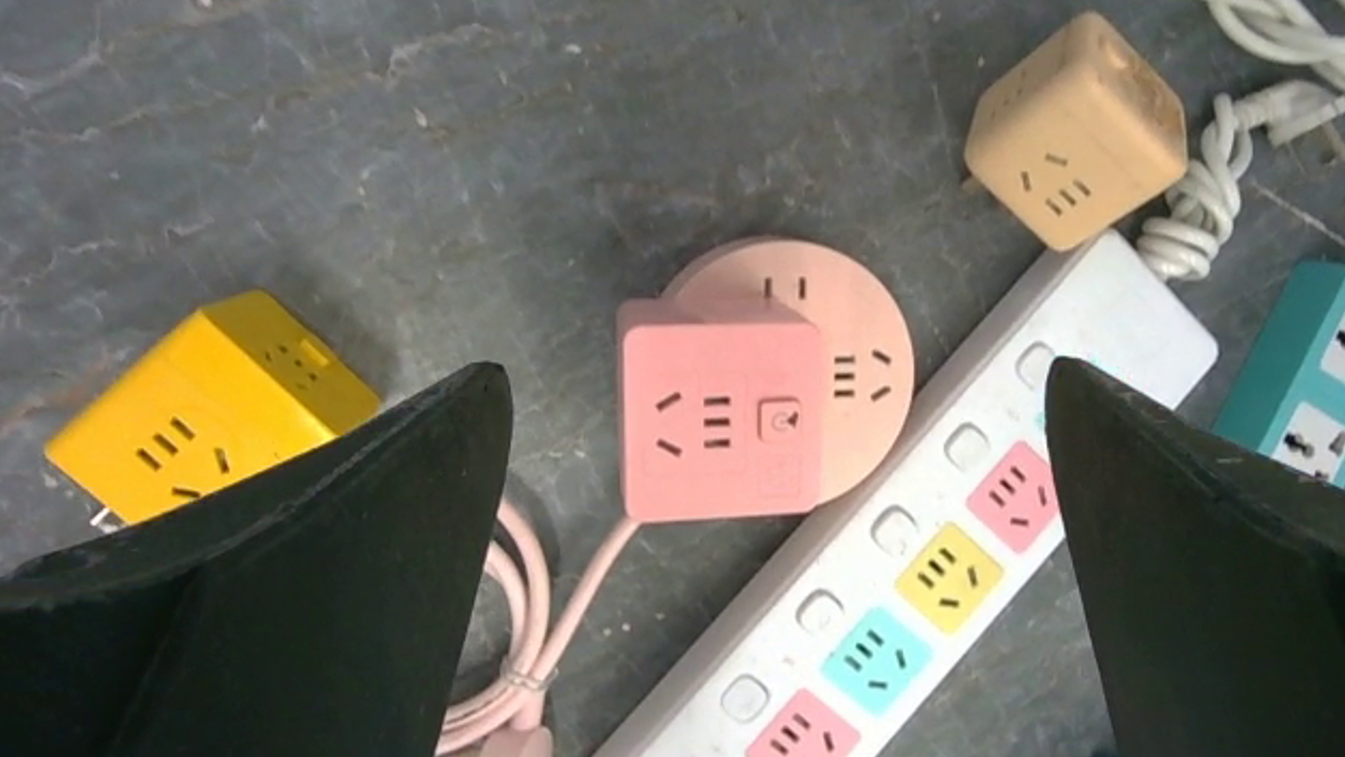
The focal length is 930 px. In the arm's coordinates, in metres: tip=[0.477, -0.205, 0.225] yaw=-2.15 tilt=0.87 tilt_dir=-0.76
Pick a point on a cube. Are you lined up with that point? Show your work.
Cube: at (717, 408)
Spot straight below the gripper: (683, 312)
Offset right in the picture ≈ 0.009 m
Offset up in the picture ≈ -0.028 m
Picture right, in the arm's axes = (cos(yaw), sin(yaw)) = (cos(-2.15), sin(-2.15)) = (-0.547, -0.837)
Picture up, in the arm's axes = (-sin(yaw), cos(yaw)) = (0.837, -0.547)
Move = offset right · picture right + offset up · picture up = 0.009 · (-0.547, -0.837) + (-0.028) · (0.837, -0.547) = (-0.028, 0.008) m
Goal = tip + move = (0.477, -0.205) + (-0.028, 0.008) = (0.449, -0.197) m
Length of the move = √((-0.028)² + 0.008²) = 0.029 m
Lined up (within 0.02 m)? 0.029 ≥ 0.02, so no
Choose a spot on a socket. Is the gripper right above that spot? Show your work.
Socket: at (867, 333)
Spot straight below the gripper: (683, 312)
Offset right in the picture ≈ 0.073 m
Offset up in the picture ≈ -0.013 m
Picture right, in the arm's axes = (cos(yaw), sin(yaw)) = (cos(-2.15), sin(-2.15)) = (-0.547, -0.837)
Picture up, in the arm's axes = (-sin(yaw), cos(yaw)) = (0.837, -0.547)
Move = offset right · picture right + offset up · picture up = 0.073 · (-0.547, -0.837) + (-0.013) · (0.837, -0.547) = (-0.051, -0.054) m
Goal = tip + move = (0.477, -0.205) + (-0.051, -0.054) = (0.426, -0.259) m
Length of the move = √((-0.051)² + (-0.054)²) = 0.074 m
Lined up (within 0.02 m)? 0.074 ≥ 0.02, so no
